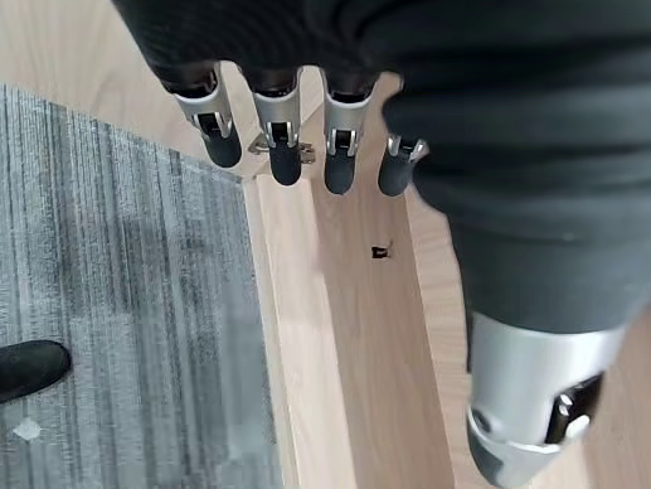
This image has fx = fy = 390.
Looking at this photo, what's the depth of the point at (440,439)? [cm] The point at (440,439) lies at roughly 68.0 centimetres from the camera.
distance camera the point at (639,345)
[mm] Looking through the camera, the point at (639,345) is about 369 millimetres away.
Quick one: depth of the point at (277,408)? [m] The point at (277,408) lies at roughly 0.627 metres from the camera.
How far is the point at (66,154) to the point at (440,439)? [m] The straight-line distance between the point at (66,154) and the point at (440,439) is 0.747 metres.
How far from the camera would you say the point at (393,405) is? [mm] The point at (393,405) has a depth from the camera of 650 millimetres.
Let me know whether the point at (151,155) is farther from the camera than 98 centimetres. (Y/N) N
